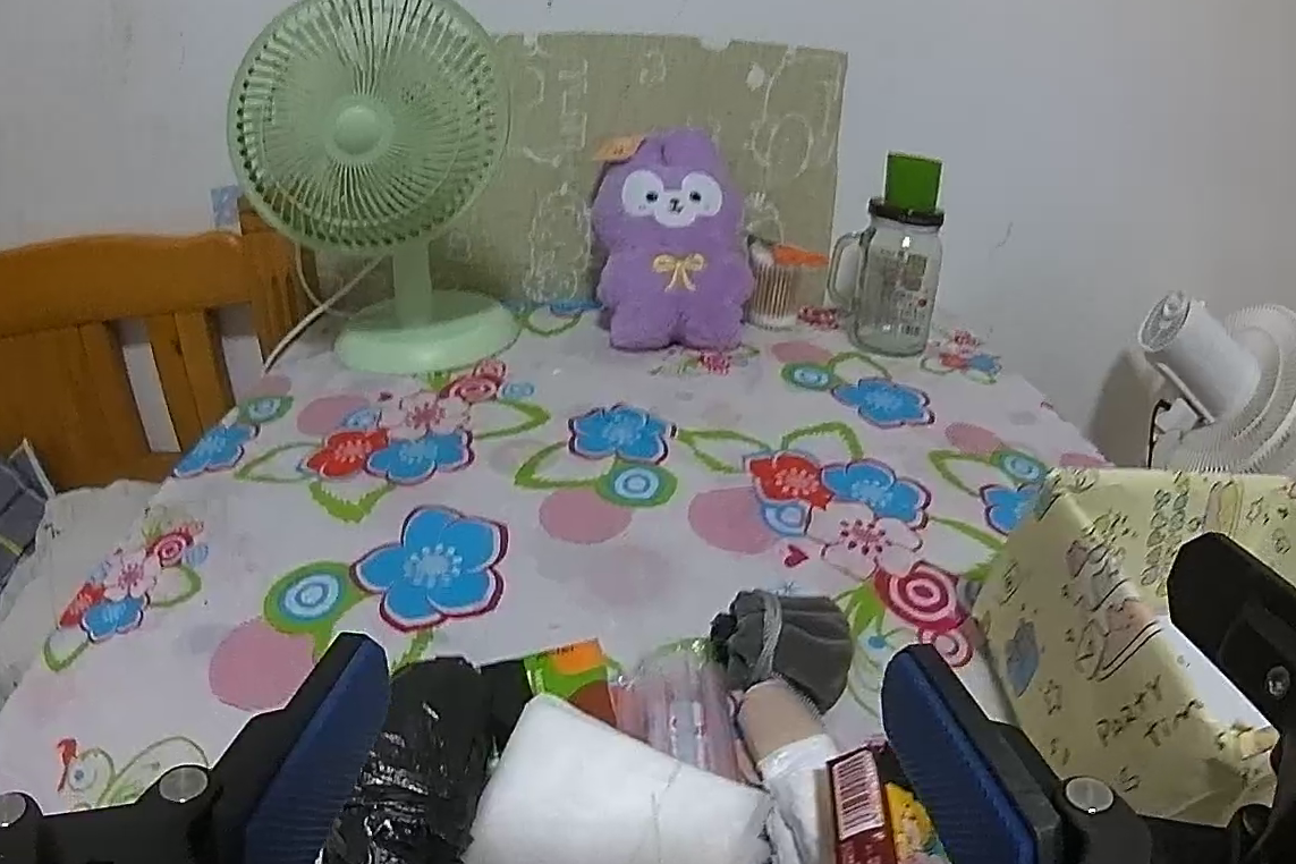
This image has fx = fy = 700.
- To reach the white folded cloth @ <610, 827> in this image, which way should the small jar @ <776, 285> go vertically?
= down
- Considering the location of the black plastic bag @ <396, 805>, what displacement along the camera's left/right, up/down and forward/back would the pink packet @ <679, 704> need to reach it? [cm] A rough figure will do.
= 9 to the left, 1 down, 8 back
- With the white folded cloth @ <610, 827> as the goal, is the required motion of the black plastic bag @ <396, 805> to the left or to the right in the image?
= right
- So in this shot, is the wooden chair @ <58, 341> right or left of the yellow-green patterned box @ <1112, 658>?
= left
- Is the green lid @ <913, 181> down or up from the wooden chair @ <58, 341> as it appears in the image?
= up
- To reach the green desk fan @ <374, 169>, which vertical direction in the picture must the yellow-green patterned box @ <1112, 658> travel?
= up
